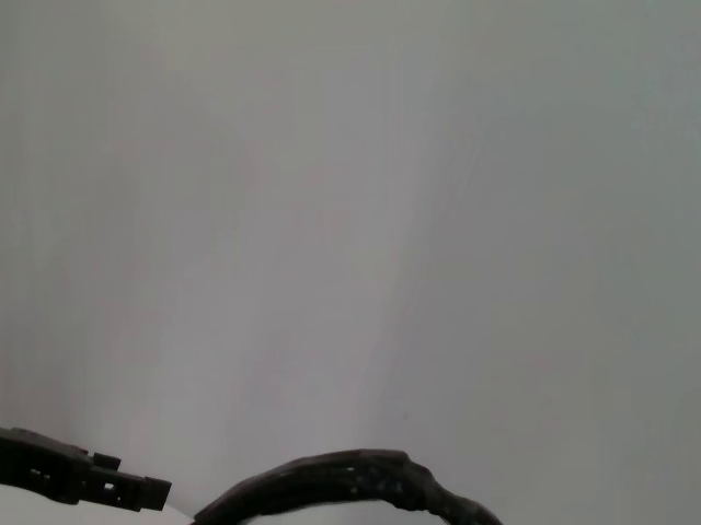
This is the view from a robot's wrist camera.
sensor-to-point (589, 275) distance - 0.418 meters
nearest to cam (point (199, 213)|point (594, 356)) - point (594, 356)
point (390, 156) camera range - 0.517 meters
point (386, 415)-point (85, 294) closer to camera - point (386, 415)
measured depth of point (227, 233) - 0.617 meters
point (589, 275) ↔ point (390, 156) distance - 0.180 meters
